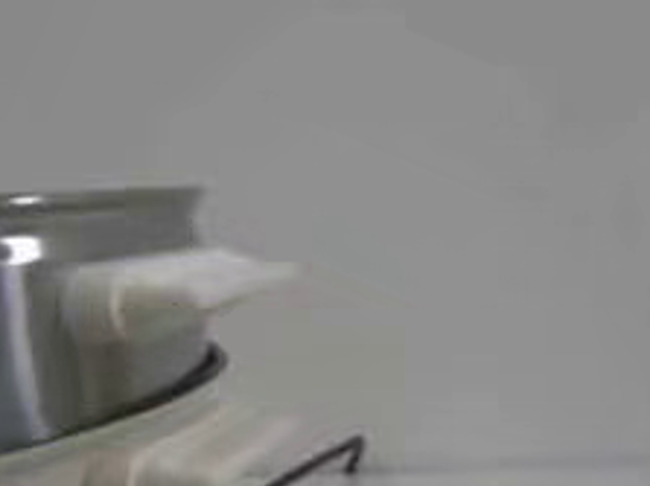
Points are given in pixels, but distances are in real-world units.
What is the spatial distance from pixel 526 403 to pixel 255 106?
0.931 feet

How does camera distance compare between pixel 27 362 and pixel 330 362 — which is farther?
pixel 330 362

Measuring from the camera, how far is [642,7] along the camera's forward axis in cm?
63.1

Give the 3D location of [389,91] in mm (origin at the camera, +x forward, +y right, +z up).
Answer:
(670, 46, 103)

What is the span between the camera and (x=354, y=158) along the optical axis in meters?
0.68

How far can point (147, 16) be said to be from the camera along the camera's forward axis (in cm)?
69.5

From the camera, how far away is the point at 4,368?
0.30 metres

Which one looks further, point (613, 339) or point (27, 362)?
point (613, 339)

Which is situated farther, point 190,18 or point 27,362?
point 190,18

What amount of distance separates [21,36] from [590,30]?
38.8 centimetres

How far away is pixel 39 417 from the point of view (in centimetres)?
30.2

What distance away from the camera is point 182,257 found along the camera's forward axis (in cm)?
35.2

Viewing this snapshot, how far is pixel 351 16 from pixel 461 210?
15.2 centimetres

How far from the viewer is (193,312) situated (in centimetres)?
31.7

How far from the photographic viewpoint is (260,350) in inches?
28.03

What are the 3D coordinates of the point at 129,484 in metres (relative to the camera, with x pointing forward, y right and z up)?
(0.313, -0.060, -0.076)

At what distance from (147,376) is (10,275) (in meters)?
0.07

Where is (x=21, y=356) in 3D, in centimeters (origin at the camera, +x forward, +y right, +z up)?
(30.0, -8.6, -3.4)

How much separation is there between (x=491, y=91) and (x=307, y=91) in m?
0.13

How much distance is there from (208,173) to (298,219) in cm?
7.0

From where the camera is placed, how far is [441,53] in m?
0.66
